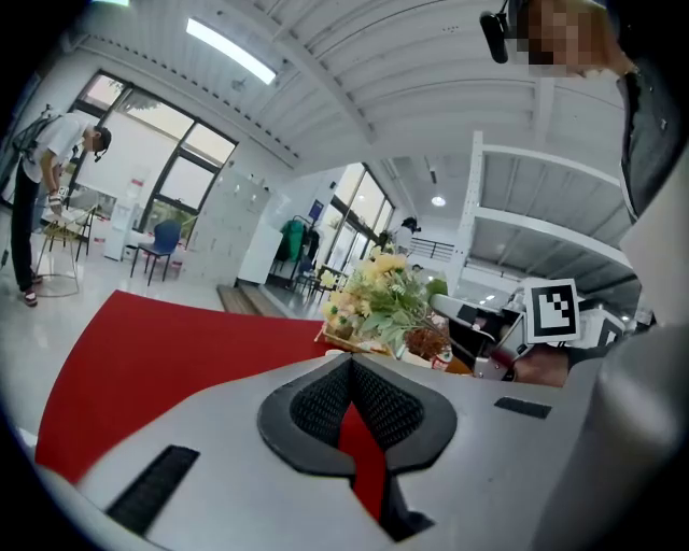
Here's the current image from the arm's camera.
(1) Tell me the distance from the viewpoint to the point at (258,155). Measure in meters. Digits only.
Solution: 2.357
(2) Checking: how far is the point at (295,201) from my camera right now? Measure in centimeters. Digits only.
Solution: 315.9
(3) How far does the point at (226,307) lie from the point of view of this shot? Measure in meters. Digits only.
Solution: 1.671
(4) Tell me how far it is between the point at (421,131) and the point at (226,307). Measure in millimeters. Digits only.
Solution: 3052
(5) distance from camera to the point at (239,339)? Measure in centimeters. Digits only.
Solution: 30.5
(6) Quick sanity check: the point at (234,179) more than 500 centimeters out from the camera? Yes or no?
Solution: no
